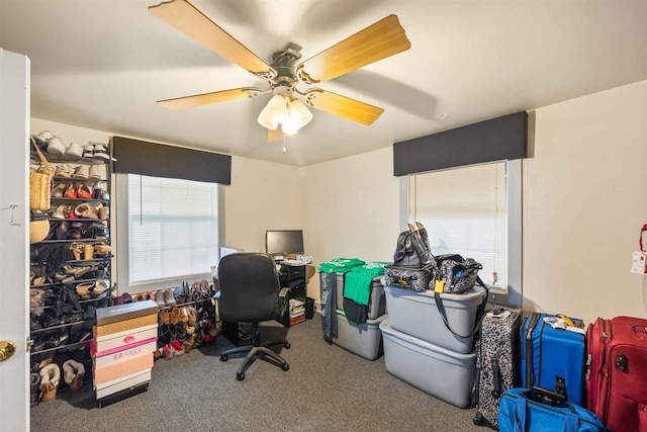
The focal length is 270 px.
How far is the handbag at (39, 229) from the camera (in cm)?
99.0
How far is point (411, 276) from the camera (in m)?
2.201
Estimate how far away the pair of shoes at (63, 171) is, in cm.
231.1
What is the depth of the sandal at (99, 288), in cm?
233.3
